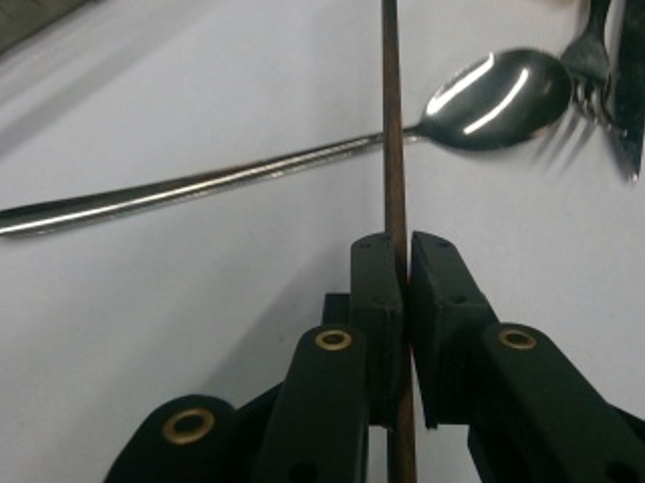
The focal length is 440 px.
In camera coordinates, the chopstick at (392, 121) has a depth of 121 millimetres.
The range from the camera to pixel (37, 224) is 134 millimetres.
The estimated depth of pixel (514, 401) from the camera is 56 millimetres.
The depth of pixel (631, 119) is 156 millimetres.
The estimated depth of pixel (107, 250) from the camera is 133 millimetres.
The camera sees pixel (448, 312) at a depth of 74 millimetres.
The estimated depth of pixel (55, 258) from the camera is 132 millimetres.
